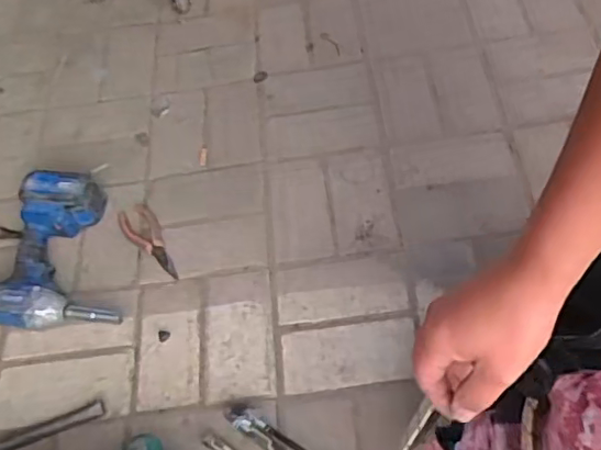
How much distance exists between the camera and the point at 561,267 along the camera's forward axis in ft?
1.228

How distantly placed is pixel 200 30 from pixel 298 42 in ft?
0.613

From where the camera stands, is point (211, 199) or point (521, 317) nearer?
point (521, 317)

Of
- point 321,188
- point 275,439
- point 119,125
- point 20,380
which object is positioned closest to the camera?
point 275,439

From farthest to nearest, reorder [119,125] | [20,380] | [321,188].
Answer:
[119,125] > [321,188] > [20,380]

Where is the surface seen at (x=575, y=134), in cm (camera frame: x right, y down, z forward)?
(16.3, -5.4, 36.6)

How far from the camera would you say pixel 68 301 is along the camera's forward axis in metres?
0.880

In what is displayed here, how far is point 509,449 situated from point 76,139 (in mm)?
840

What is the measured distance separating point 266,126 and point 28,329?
0.482m

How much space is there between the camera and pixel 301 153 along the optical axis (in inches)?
40.20

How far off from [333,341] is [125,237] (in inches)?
14.44

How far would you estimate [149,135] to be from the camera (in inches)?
42.26

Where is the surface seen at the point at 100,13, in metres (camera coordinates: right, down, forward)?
(-0.394, -0.417, 1.246)

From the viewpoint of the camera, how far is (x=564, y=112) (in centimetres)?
97.6

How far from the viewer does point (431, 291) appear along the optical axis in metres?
0.858

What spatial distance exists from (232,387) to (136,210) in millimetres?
333

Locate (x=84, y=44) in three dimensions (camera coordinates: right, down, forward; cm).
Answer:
(-41.0, -34.3, 119.8)

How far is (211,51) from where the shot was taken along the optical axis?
1145 mm

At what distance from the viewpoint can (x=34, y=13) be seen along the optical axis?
1.245m

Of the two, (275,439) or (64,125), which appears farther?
(64,125)

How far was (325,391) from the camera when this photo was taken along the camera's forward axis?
0.814 metres

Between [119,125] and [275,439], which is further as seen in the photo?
[119,125]

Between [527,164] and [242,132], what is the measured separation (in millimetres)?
466
